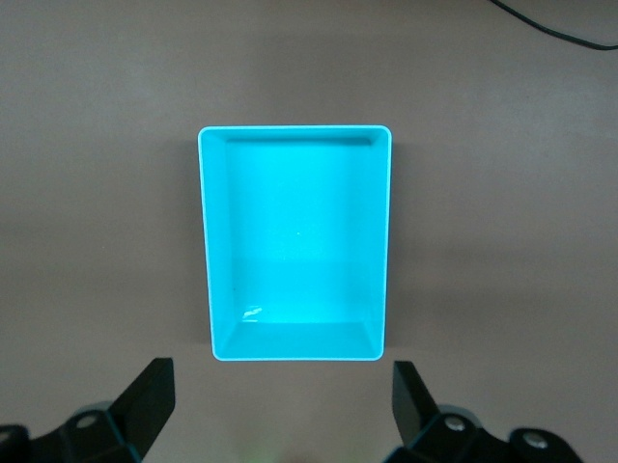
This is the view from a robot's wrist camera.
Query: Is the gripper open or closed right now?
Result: It's open.
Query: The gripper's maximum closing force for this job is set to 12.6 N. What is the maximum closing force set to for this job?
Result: 12.6 N
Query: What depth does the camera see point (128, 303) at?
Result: As far as I can tell, point (128, 303) is 23.5 in from the camera.
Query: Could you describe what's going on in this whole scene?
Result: A bright blue rectangular tray with nothing in it sits on a plain grey-brown surface. Two black gripper fingers reach in from the bottom corners, spread apart. A thin dark cable curves across the top right corner.
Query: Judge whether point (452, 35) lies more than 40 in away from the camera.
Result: nope
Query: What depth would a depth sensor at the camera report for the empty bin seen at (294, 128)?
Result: The camera sees the empty bin seen at (294, 128) at a depth of 18.0 in.
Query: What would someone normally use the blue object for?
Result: It's normally used to hold or sort small items.
